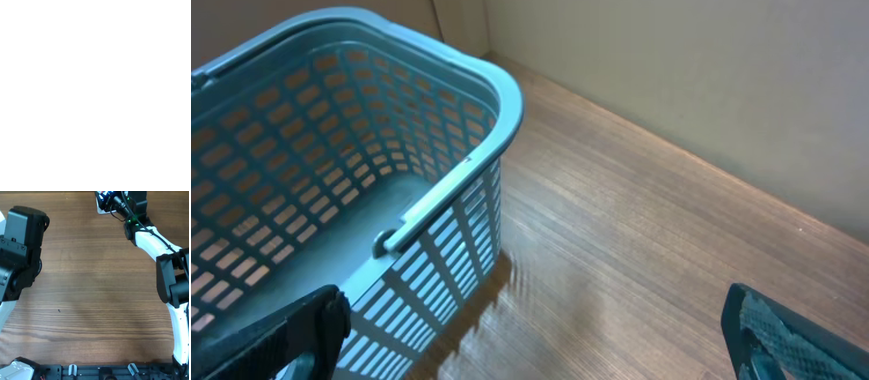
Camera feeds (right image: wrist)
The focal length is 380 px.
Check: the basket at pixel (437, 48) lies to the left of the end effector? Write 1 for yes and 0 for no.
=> 1
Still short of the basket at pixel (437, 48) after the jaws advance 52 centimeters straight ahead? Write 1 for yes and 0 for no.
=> 0
